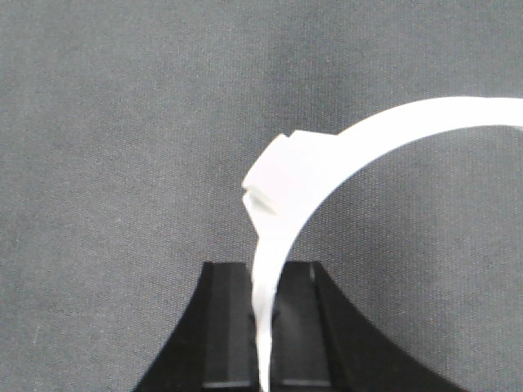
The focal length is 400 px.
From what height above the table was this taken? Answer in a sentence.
It's 28.7 cm up.
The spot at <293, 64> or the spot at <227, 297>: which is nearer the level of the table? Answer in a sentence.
It's the spot at <293, 64>.
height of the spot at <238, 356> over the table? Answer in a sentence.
It's 20.5 cm up.
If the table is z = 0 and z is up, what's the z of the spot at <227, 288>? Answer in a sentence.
Its height is 18.6 cm.
